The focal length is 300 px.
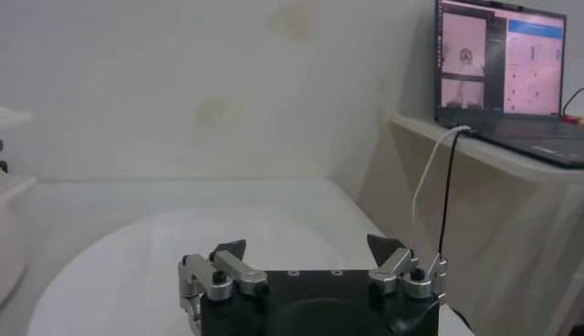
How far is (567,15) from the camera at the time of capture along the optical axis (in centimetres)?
71.6

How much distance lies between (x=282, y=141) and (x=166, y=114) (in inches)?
9.23

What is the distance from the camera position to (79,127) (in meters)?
0.536

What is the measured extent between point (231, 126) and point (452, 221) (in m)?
0.652

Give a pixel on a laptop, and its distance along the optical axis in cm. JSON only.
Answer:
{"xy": [506, 63], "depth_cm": 66.6}

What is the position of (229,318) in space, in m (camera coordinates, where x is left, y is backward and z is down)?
(0.028, -0.130, 0.063)

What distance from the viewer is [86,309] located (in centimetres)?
29.7

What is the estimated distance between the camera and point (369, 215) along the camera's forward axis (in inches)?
30.52

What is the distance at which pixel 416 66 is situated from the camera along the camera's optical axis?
671 millimetres

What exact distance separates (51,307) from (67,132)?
1.192 ft

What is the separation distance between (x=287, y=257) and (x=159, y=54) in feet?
1.364

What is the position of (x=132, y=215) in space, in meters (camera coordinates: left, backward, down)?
(0.258, -0.477, 0.066)

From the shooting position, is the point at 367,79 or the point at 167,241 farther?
the point at 367,79

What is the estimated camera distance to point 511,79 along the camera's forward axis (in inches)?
26.47

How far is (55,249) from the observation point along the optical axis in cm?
38.8

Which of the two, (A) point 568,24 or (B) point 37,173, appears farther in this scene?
(A) point 568,24

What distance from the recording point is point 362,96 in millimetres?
660

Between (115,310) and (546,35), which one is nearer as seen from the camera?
(115,310)
